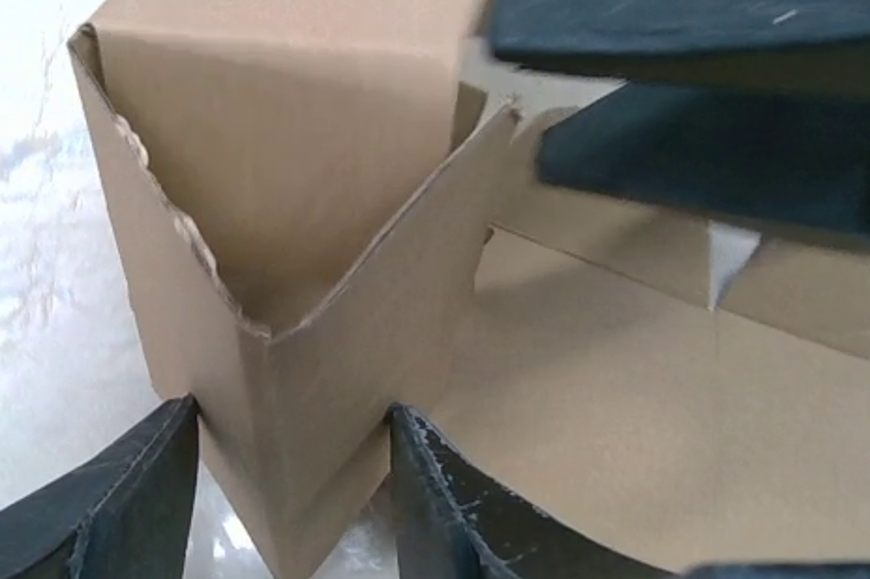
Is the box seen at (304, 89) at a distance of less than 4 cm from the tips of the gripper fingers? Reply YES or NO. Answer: NO.
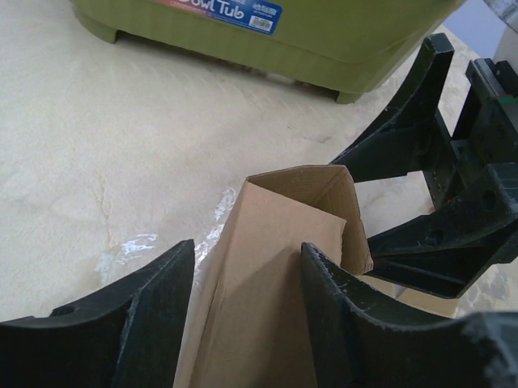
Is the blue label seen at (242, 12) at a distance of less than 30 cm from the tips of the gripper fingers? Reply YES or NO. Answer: YES.
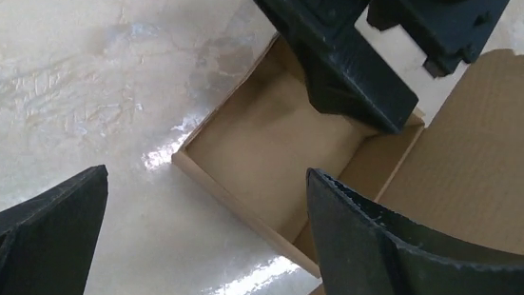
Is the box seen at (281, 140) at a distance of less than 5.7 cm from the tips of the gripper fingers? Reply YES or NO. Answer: NO.
